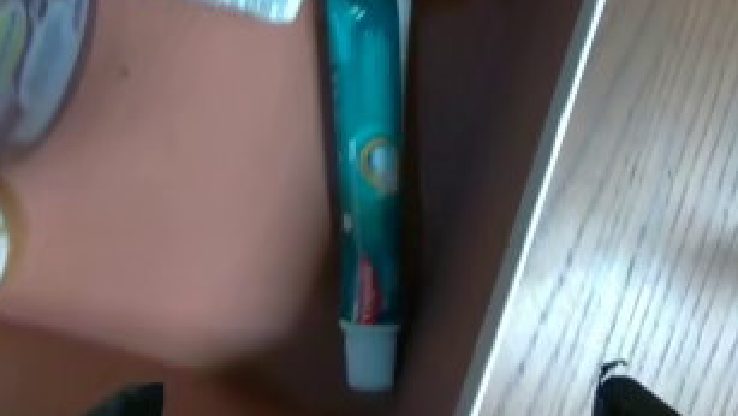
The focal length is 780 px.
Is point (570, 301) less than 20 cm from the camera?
No
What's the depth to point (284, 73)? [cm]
About 27.6 cm
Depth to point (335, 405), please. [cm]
About 29.0 cm
